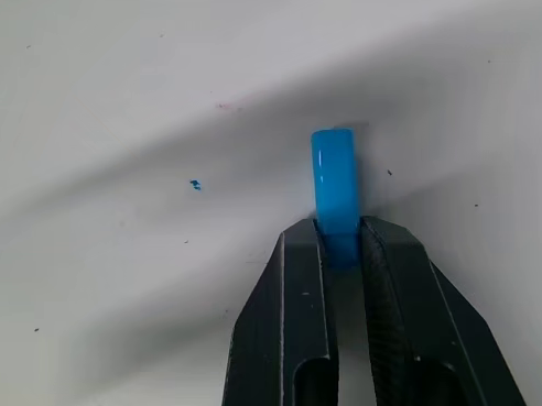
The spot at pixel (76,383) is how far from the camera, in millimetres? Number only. 102
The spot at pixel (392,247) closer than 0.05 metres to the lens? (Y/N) N
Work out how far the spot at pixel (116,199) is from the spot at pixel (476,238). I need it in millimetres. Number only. 90
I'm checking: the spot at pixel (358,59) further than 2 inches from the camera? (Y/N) Y
